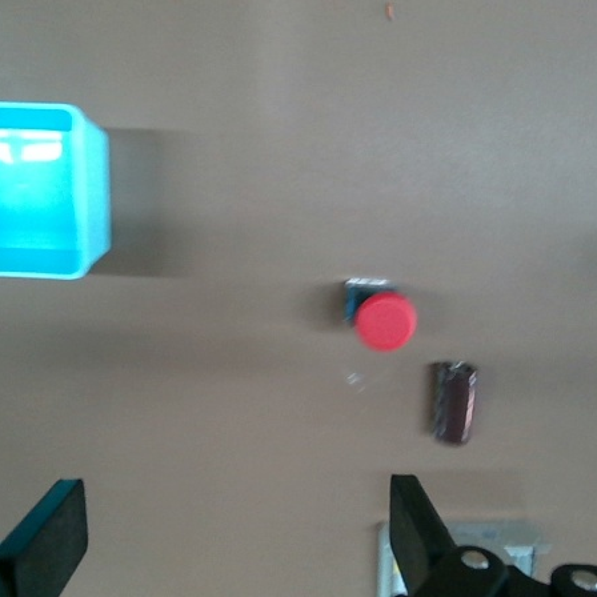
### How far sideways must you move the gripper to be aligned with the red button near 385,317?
Right: 3 in.

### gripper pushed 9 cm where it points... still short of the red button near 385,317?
Yes.

